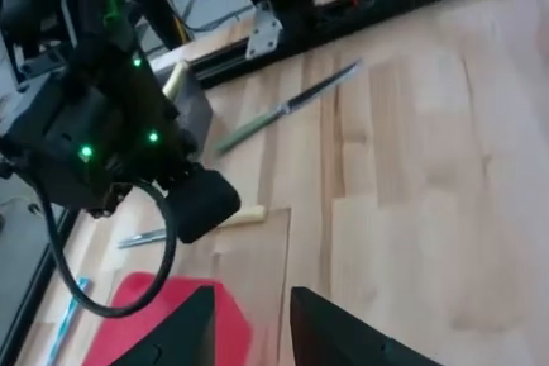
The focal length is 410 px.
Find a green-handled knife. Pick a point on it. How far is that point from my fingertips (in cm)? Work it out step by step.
Where the fingertips would meet: pixel (254, 303), depth ≈ 11.0 cm
Green-handled knife: pixel (301, 100), depth ≈ 52.3 cm
Forward = object depth - fingertip depth = 52.3 - 11.0 = 41.3 cm
Right of the fingertips ≈ 9.9 cm
Down from the fingertips ≈ -18.6 cm
Straight-line distance = √(forward² + right² + down²) = √(41.3² + 9.9² + (-18.6)²) = 46.4 cm
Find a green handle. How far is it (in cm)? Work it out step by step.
Pixel: (251, 128)
Edges: (216, 151), (282, 106)
Apparent size = √((282 - 216)² + (151 - 106)²) = 80 px
True size ≈ 10.4 cm
Depth = focal length × true size / apparent size = 410 × 10.4 / 80 = 53.3 cm
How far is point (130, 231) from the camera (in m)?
0.552
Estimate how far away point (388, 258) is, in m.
0.346
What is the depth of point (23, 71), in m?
0.263
